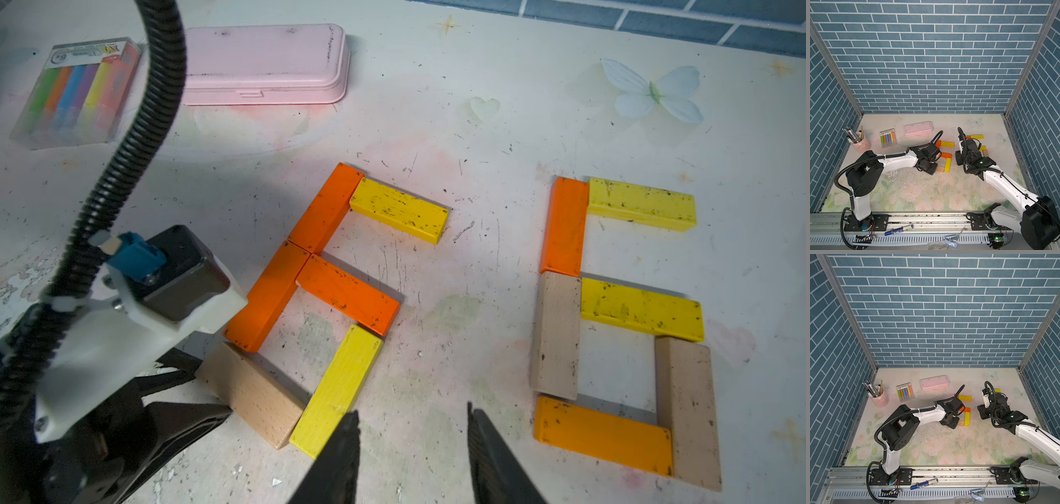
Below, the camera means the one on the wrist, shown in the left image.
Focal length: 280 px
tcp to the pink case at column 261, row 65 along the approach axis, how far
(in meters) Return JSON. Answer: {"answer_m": 0.306}
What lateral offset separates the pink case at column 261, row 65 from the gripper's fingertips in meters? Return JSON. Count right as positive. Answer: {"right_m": -0.164}
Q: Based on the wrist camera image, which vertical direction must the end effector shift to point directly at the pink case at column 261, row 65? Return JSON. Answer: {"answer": "up"}
